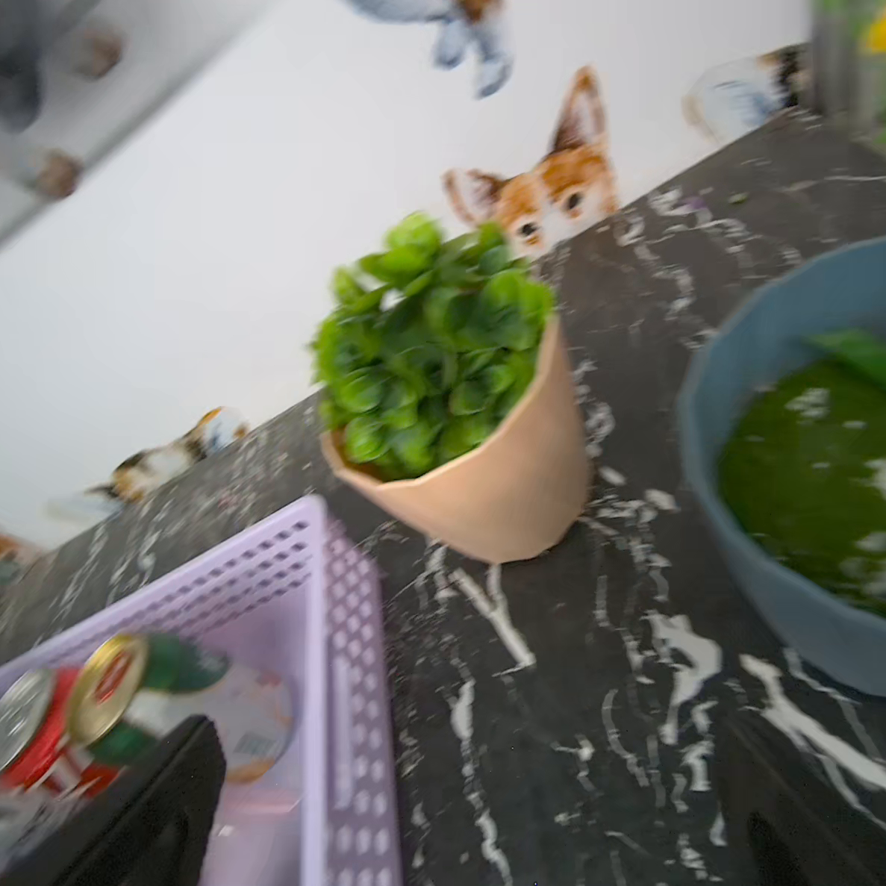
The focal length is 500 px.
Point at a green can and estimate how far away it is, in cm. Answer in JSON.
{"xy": [154, 679], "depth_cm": 26.3}
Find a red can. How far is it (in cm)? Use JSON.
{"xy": [34, 757], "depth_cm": 27.6}
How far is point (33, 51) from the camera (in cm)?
35.4
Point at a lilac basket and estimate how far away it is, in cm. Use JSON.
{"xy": [278, 595], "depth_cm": 38.1}
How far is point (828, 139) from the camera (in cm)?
38.4
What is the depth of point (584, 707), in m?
0.260
